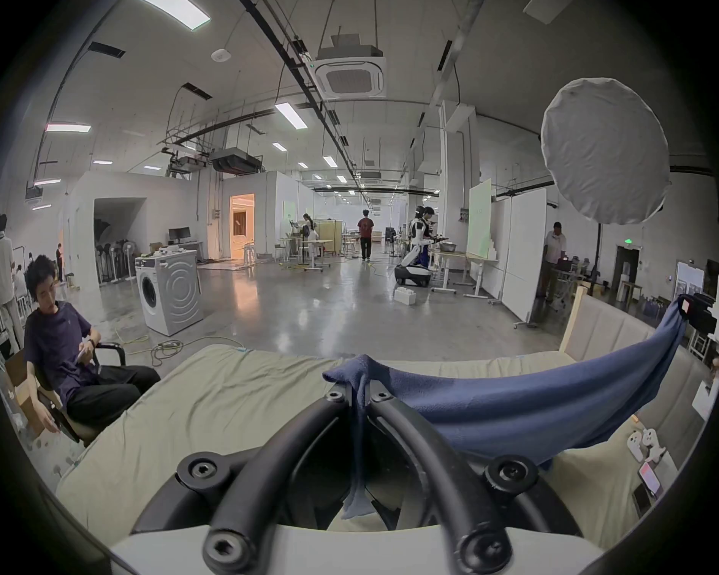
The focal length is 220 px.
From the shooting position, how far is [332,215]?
7.13m

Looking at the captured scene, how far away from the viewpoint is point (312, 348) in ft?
6.13

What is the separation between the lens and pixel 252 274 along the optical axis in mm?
4626

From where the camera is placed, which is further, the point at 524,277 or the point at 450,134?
the point at 450,134

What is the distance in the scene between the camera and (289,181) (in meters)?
6.63

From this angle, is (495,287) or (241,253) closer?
(495,287)

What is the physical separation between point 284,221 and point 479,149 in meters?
6.44

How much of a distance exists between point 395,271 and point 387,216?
3.56 metres

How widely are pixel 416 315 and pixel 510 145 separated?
701.3 cm

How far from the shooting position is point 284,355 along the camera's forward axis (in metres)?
0.92

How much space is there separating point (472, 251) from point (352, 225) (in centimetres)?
442.0

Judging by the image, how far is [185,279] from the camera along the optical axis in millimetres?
1841

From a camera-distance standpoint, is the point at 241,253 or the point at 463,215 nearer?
the point at 463,215

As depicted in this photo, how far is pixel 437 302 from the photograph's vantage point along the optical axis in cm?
322.3

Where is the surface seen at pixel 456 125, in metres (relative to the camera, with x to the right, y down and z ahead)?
(1.989, -3.334, 3.334)

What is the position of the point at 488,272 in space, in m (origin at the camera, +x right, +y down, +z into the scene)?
(2.442, -0.285, 3.635)

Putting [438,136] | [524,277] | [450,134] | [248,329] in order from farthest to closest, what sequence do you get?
[438,136]
[450,134]
[524,277]
[248,329]

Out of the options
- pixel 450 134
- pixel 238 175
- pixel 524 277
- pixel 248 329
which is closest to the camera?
pixel 248 329

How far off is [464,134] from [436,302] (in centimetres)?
501.4

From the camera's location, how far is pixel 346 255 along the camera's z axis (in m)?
7.15

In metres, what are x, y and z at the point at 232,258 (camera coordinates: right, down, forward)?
(-4.212, -0.970, 6.377)

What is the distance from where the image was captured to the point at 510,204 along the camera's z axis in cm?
274.9

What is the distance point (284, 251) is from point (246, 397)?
603.6cm
